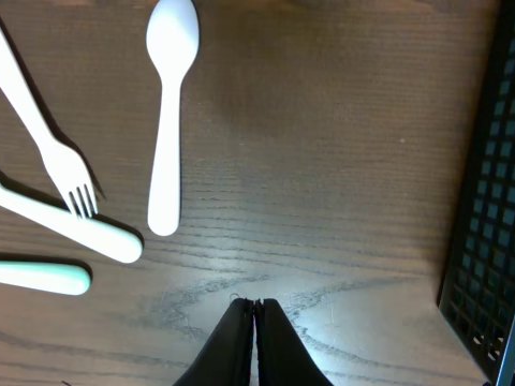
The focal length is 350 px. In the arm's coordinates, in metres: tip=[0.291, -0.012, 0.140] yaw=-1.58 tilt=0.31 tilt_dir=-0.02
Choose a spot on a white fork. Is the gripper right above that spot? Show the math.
White fork: pixel (17, 86)
Where the gripper would land: (248, 210)
Offset right in the image ~ -0.153 m
Offset up in the image ~ 0.084 m
Image right, in the arm's axes = (cos(yaw), sin(yaw)) = (cos(-1.58), sin(-1.58)) = (-0.009, -1.000)
Image up, in the arm's axes = (-sin(yaw), cos(yaw)) = (1.000, -0.009)
Move = offset right * image right + offset up * image up = -0.153 * (-0.009, -1.000) + 0.084 * (1.000, -0.009) = (0.085, 0.152) m
Goal = tip + move = (0.291, -0.012) + (0.085, 0.152) = (0.376, 0.140) m
Distance to move = sqrt(0.085**2 + 0.152**2) = 0.174 m
Lined up (within 0.02 m)? 0.174 >= 0.02, so no
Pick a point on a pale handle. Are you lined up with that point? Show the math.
Pale handle: pixel (2, 275)
Where the gripper would land: (248, 210)
Offset right in the image ~ -0.179 m
Offset up in the image ~ -0.049 m
Image right, in the arm's axes = (cos(yaw), sin(yaw)) = (cos(-1.58), sin(-1.58)) = (-0.009, -1.000)
Image up, in the arm's axes = (-sin(yaw), cos(yaw)) = (1.000, -0.009)
Move = offset right * image right + offset up * image up = -0.179 * (-0.009, -1.000) + (-0.049) * (1.000, -0.009) = (-0.047, 0.179) m
Goal = tip + move = (0.291, -0.012) + (-0.047, 0.179) = (0.244, 0.167) m
Distance to move = sqrt((-0.047)**2 + 0.179**2) = 0.185 m
Lined up (within 0.02 m)? 0.185 >= 0.02, so no
